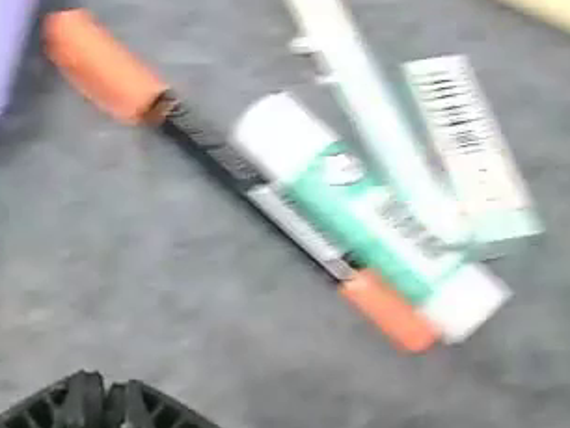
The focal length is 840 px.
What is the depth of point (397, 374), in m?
0.220
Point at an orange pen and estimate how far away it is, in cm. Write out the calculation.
Pixel: (107, 67)
Opposite edges: (46, 18), (416, 350)
Size in the image = √((416 − 46)² + (350 − 18)²) = 497 px
Real size ≈ 14.1 cm
Distance = focal length × real size / size in the image = 840 × 14.1 / 497 = 23.8 cm
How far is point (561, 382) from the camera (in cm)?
22.2
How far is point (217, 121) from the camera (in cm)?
25.1
